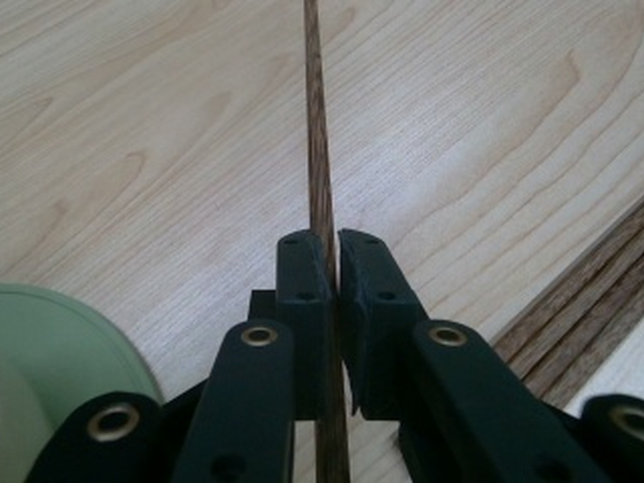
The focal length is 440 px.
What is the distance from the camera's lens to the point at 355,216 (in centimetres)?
18.0

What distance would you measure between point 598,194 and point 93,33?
25.8 centimetres

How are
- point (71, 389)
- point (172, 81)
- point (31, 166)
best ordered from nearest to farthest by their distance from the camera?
point (71, 389) < point (31, 166) < point (172, 81)

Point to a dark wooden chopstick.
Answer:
[316,151]

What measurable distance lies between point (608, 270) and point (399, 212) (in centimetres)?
7.6

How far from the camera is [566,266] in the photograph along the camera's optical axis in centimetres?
17.0

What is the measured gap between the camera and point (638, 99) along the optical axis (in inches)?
7.99

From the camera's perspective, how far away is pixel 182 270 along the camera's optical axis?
6.70 inches

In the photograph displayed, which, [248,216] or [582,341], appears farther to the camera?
[248,216]

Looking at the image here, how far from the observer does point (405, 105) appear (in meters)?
0.204

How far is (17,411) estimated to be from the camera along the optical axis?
0.315 feet

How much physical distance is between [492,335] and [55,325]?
0.160 m

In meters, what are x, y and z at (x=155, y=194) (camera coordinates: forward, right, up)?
(0.185, -0.073, 0.021)

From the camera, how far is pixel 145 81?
213 mm

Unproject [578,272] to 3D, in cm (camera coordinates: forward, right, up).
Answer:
(16.5, 9.2, -1.1)

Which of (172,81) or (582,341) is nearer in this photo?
(582,341)

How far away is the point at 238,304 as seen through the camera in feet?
0.537

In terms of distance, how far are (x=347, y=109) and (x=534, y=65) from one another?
91 mm
